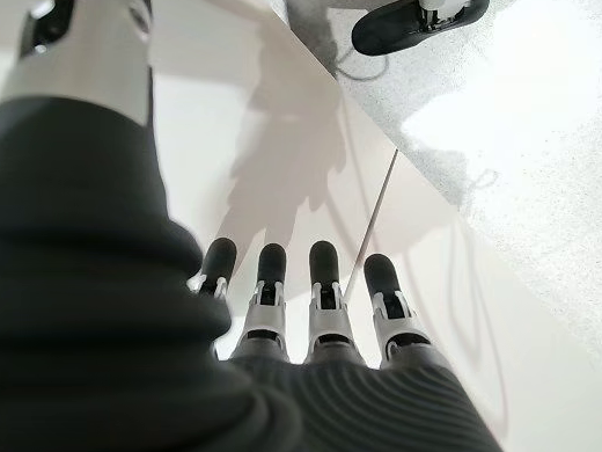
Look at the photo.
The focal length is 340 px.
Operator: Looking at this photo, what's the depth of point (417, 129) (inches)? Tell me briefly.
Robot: About 24.0in from the camera.
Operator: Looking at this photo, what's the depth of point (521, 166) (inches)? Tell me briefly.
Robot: About 22.7in from the camera.
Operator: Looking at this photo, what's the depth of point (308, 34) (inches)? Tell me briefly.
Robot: About 24.2in from the camera.
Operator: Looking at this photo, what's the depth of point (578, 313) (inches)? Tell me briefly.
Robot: About 24.7in from the camera.
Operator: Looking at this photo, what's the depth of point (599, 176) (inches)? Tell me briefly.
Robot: About 21.4in from the camera.
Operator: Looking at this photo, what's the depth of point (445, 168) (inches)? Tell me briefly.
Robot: About 24.3in from the camera.
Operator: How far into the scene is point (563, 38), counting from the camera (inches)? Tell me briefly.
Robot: About 19.6in from the camera.
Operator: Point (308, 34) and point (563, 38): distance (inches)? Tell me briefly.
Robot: Estimated: 15.4in.
